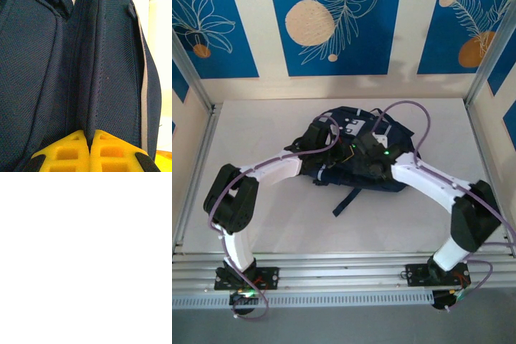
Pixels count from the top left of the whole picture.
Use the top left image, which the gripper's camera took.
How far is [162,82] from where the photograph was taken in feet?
1.901

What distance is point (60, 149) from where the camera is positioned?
7.0 centimetres

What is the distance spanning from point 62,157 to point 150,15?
680 millimetres

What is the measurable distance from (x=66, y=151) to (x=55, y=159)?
0.038 ft

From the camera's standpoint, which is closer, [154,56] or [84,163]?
[84,163]

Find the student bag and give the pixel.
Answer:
[20,89]

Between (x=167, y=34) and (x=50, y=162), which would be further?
(x=167, y=34)

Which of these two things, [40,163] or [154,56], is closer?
[40,163]

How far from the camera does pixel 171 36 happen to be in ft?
1.805

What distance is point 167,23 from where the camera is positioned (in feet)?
1.818

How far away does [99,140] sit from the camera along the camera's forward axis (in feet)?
0.249

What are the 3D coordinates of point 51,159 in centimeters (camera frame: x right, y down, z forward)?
(-1.5, 3.2, 6.0)

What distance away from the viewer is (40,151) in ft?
0.223

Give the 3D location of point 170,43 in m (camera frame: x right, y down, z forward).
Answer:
(0.337, -0.168, 0.553)

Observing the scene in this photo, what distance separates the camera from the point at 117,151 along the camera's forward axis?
0.071 m

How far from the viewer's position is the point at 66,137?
80 mm
